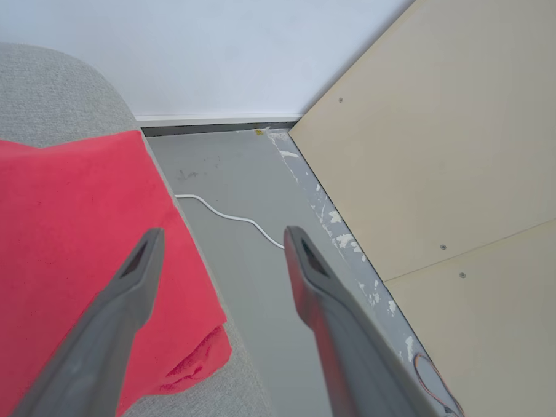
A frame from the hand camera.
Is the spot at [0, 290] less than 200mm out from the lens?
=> yes
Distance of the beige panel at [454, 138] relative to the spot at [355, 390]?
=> 78.6cm
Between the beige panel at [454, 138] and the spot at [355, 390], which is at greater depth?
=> the beige panel at [454, 138]
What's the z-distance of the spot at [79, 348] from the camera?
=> 5.9cm
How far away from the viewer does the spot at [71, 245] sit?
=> 14.2cm
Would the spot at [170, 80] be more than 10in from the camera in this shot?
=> yes
